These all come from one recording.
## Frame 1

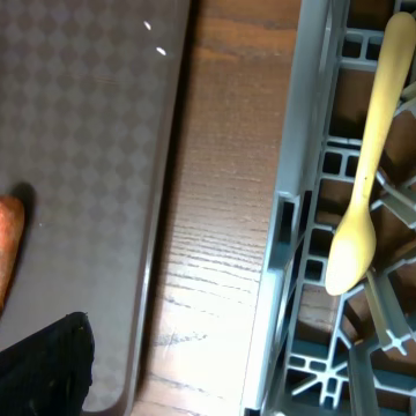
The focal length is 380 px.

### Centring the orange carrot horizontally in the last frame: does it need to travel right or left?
right

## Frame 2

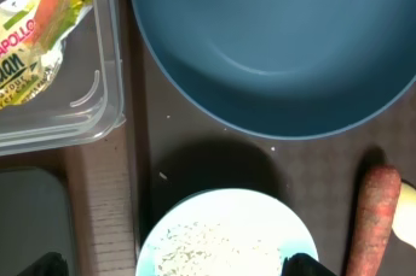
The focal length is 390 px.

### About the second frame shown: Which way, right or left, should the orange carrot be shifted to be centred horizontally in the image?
left

